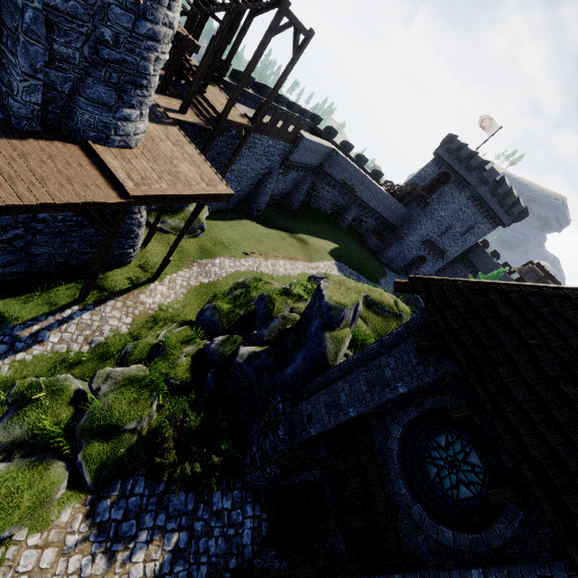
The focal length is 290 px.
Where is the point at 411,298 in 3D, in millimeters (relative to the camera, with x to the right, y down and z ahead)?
(15217, 1179, 35938)

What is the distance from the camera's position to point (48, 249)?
10844 mm

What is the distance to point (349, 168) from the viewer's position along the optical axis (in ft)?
116

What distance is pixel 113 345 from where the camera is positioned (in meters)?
11.4

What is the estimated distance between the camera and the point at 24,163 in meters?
7.29

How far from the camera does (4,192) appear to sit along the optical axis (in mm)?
6484

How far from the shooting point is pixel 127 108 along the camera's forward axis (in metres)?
9.33

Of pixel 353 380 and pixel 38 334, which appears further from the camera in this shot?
pixel 38 334

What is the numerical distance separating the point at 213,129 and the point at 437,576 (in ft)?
62.7

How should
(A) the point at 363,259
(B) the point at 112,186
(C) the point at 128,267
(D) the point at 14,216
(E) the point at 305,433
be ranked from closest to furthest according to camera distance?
(E) the point at 305,433 → (B) the point at 112,186 → (D) the point at 14,216 → (C) the point at 128,267 → (A) the point at 363,259

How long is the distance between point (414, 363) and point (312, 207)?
114 feet

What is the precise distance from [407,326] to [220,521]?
7.34 meters

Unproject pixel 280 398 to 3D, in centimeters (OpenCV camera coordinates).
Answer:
(-28, 356, 938)

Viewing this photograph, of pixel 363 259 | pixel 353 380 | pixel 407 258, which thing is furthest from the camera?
pixel 407 258

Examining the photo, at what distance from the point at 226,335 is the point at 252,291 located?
3.43m

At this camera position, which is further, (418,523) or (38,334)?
(38,334)

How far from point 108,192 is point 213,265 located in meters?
9.90

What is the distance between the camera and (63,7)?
669 cm

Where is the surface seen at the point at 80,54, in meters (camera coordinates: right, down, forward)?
(-5.48, -6.17, 7.61)

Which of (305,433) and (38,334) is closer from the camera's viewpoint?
(305,433)

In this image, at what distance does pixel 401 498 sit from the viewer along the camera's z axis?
591 centimetres

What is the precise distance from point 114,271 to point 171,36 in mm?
9557

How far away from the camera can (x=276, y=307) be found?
11.3m
